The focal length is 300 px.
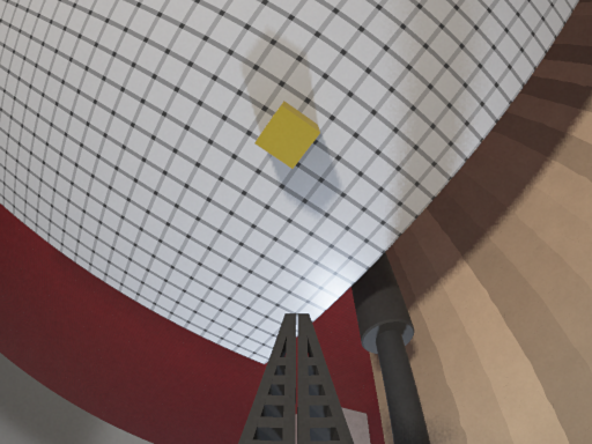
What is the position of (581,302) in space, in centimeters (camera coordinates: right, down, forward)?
(46.7, 13.2, 31.7)

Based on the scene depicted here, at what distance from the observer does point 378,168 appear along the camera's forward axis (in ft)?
1.08

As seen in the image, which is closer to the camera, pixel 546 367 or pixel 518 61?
pixel 518 61

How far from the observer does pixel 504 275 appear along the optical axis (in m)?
0.50

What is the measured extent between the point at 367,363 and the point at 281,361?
6.457 ft

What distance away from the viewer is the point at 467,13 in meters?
0.23

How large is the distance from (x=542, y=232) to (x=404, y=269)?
1.373 ft

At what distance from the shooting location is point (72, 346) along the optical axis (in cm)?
191.6

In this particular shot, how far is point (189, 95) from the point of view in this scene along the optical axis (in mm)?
293

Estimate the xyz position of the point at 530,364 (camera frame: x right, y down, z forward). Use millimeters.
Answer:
(392, 239, 350)

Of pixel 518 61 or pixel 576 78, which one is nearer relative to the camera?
pixel 518 61

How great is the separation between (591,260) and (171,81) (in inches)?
26.75

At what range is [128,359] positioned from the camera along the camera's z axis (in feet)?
6.21

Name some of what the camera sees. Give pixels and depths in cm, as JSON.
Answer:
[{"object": "block", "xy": [288, 134], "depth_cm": 27.0}]

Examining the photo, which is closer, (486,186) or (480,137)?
(480,137)

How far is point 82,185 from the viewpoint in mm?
344

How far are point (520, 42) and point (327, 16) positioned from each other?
240mm

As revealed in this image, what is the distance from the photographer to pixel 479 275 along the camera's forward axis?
0.56 meters
